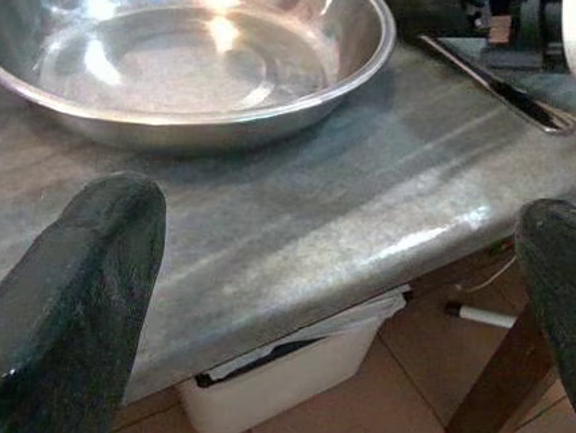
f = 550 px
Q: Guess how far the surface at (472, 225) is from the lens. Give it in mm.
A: 182
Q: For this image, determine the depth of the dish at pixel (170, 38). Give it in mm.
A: 240
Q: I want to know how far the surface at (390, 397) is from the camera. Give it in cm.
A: 89.9
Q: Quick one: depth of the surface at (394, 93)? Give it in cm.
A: 22.8
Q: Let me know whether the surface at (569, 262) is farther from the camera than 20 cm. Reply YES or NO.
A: NO.
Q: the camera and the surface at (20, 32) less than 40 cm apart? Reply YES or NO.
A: YES.
